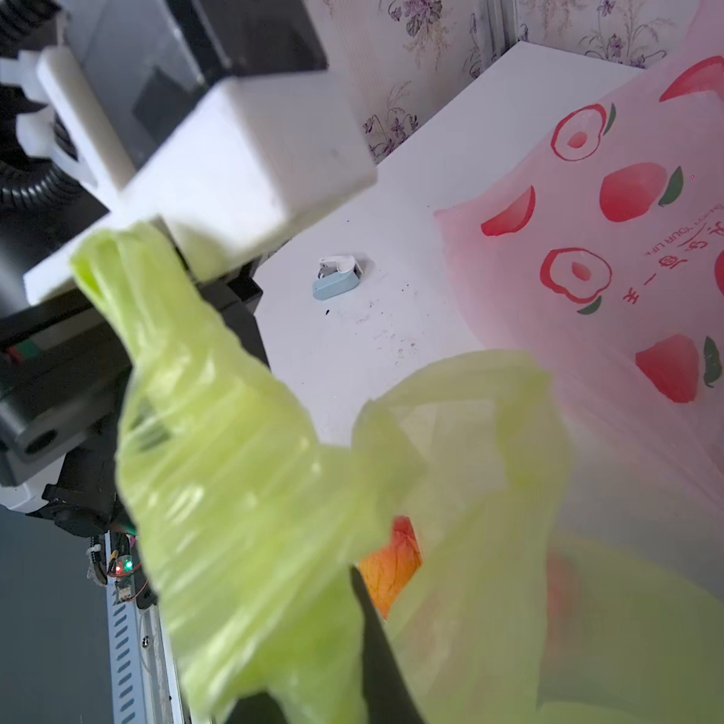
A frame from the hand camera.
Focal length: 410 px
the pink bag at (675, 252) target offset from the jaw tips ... 31cm to the right; 1cm up; 29cm forward
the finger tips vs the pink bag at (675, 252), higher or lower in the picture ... lower
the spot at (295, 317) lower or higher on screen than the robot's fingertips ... higher
